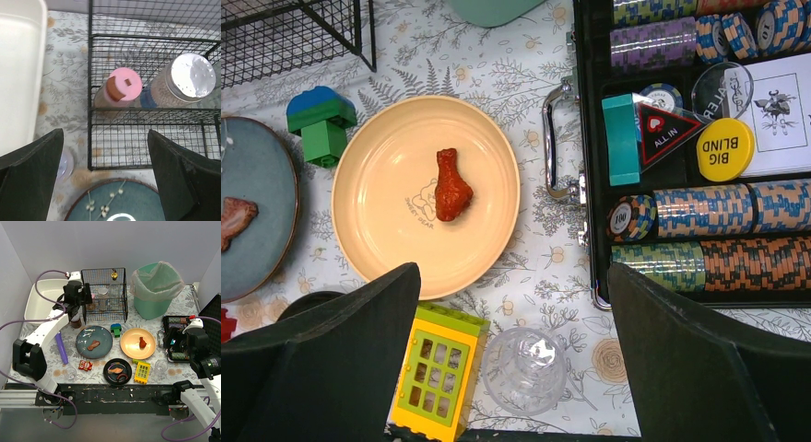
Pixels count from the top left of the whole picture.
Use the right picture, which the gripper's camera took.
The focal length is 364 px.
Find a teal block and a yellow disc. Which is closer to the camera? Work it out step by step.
Teal block: at (621, 138), depth ≈ 31.2 cm
Yellow disc: at (725, 149), depth ≈ 28.1 cm
Compare the depths: 28.1 < 31.2
Closer to the camera: yellow disc
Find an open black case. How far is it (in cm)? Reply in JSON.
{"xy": [590, 138], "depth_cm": 30.5}
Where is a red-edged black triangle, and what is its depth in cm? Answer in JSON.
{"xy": [665, 124], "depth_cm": 30.7}
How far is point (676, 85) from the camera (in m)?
0.31
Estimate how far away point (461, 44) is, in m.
0.38
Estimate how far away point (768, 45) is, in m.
0.28
